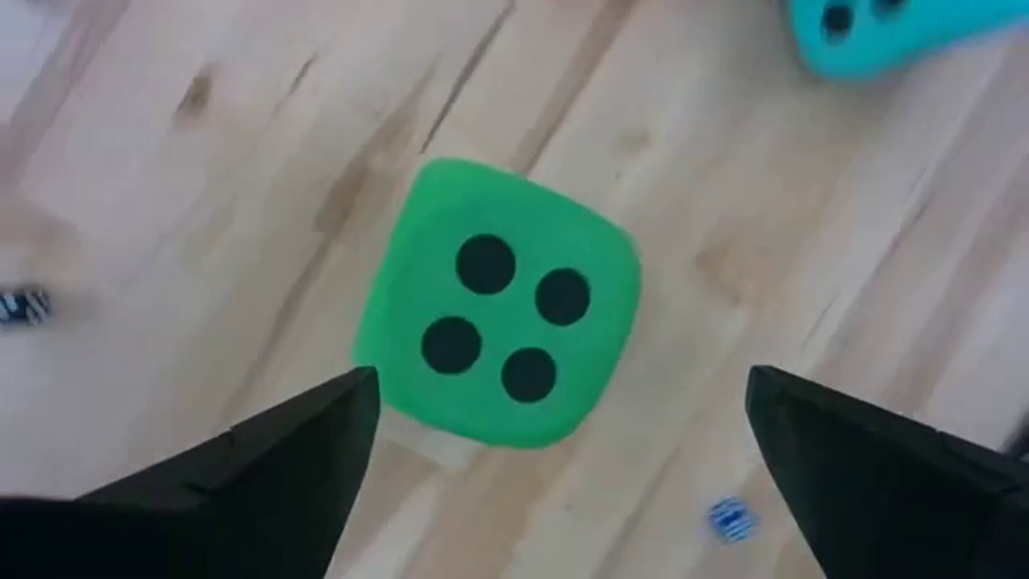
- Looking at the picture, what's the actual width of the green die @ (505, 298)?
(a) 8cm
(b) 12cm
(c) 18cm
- (a)
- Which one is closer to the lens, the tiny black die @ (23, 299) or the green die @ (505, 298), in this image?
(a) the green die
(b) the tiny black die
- (a)
